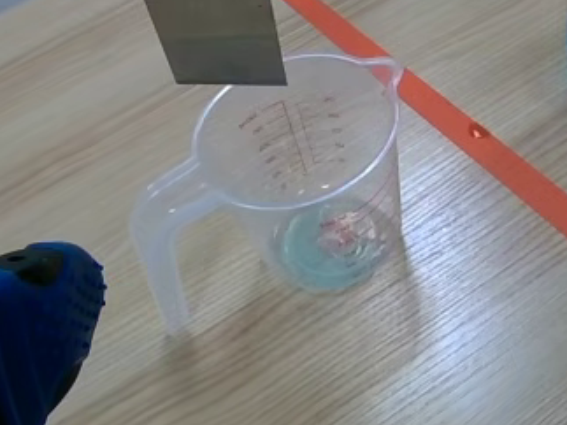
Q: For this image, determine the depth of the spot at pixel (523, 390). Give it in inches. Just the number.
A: 11.6
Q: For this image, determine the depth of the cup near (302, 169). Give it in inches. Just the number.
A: 14.8
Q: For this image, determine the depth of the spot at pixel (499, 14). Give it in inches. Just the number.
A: 17.8
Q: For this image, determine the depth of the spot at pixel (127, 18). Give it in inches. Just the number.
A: 21.8
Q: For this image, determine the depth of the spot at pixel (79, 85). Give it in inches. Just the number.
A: 20.1
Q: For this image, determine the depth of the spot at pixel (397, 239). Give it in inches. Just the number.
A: 14.1
